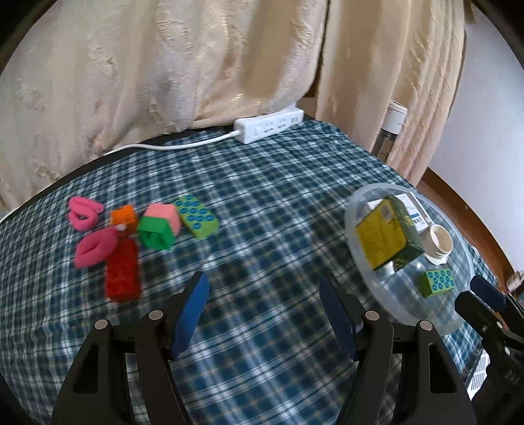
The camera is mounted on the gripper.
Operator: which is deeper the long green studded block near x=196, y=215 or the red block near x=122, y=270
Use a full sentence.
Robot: In this photo, of the long green studded block near x=196, y=215 and the red block near x=122, y=270, the more distant one is the long green studded block.
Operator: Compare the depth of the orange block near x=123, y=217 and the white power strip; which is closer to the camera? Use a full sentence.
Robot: When the orange block near x=123, y=217 and the white power strip are compared by distance to the camera, the closer is the orange block.
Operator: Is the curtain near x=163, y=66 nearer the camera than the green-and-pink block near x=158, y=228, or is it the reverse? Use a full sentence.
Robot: Depth-wise, of the curtain and the green-and-pink block near x=158, y=228, the nearer is the green-and-pink block.
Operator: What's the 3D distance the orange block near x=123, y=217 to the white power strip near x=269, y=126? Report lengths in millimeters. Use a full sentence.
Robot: The distance from the orange block near x=123, y=217 to the white power strip is 307 millimeters.
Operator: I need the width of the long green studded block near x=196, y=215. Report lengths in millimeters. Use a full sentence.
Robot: The width of the long green studded block near x=196, y=215 is 32 millimeters.
